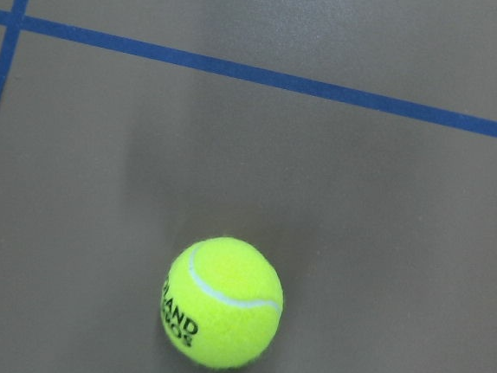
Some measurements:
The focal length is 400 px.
How wide must the gripper open to fit around the ball at (222, 304)? Answer in inches.
2.6 in

